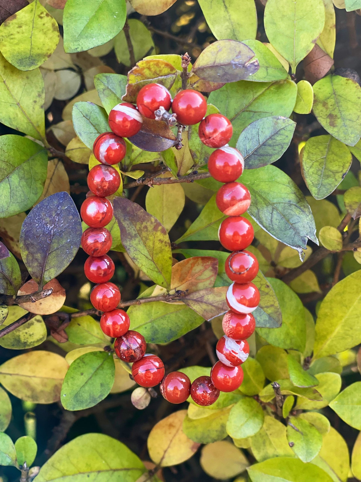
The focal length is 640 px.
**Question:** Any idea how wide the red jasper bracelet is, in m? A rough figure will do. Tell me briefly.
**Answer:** Maybe 0.04 meters.

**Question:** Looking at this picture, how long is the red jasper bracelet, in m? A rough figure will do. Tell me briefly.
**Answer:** About 0.08 meters.

